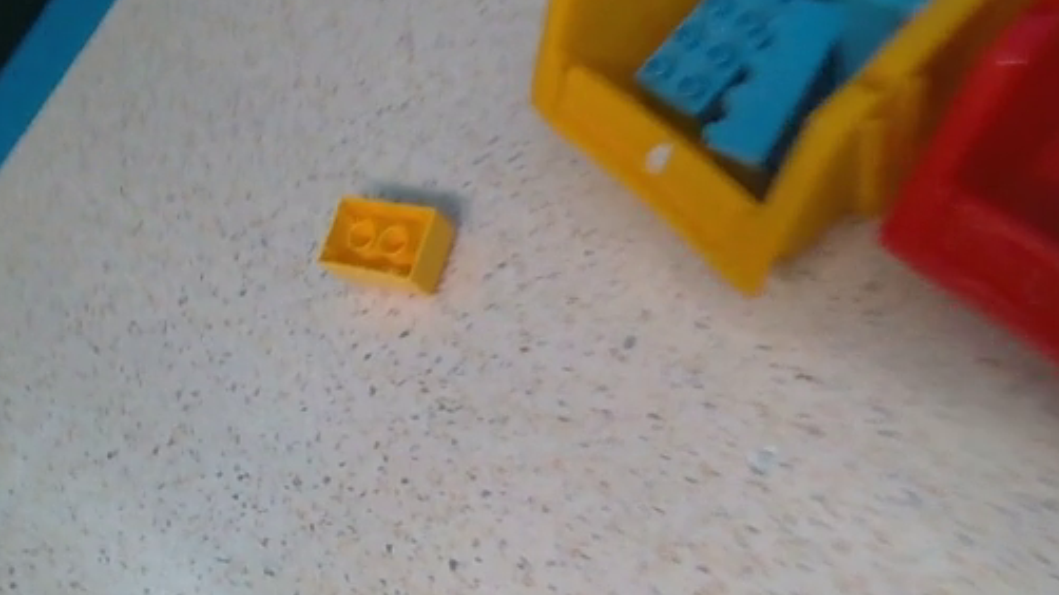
Question: Moving the yellow-orange lego @ column 384, row 243 horizontally to reach the small blue brick @ column 703, row 53: right or left?
Answer: Right.

Question: In the image, to move the yellow-orange lego @ column 384, row 243 to the small blue brick @ column 703, row 53, is the direction down or up?
Answer: Up.

Question: Is the yellow-orange lego @ column 384, row 243 less than 2cm in width? Write 1 for yes and 0 for no.
Answer: 0

